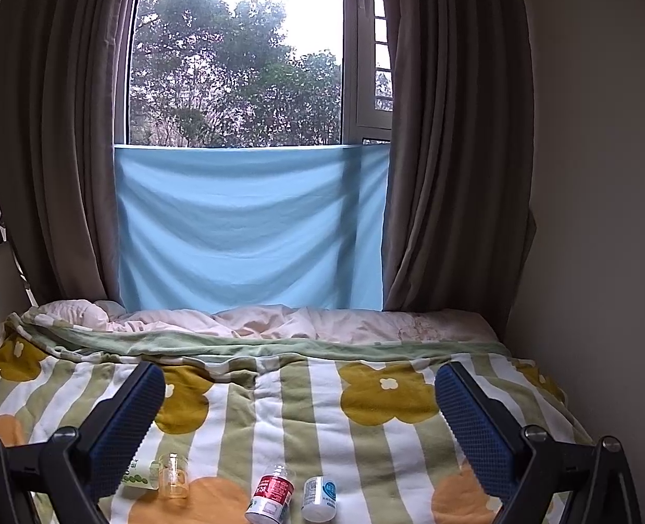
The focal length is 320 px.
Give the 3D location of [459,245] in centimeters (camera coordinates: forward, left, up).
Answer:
(106.9, -49.2, 6.3)

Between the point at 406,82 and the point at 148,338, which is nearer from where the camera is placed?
the point at 148,338

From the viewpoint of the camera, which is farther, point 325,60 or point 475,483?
point 325,60

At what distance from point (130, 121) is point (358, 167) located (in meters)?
0.93

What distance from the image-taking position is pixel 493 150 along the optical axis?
939mm

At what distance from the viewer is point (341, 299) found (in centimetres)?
128.2

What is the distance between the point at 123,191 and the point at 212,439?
3.103 feet

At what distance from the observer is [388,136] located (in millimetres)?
1096

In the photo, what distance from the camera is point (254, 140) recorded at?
44.36 inches

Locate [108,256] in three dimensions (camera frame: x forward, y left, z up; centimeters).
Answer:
(99.3, 79.2, 2.7)

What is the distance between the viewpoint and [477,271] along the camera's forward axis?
43.10 inches

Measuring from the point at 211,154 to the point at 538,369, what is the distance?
4.277 feet

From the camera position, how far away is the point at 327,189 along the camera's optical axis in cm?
113.6

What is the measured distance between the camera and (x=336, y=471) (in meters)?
0.52

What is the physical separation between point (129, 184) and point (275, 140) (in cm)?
58.3

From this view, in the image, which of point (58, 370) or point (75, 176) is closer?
point (58, 370)

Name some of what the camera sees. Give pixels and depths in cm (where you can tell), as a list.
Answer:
- flowered blanket (277, 419): 63.9 cm
- red-labelled bottle (271, 494): 41.9 cm
- white-and-blue bottle (319, 491): 43.7 cm
- green-labelled bottle (137, 474): 41.2 cm
- small clear glass cup (173, 479)

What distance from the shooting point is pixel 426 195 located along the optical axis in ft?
3.21
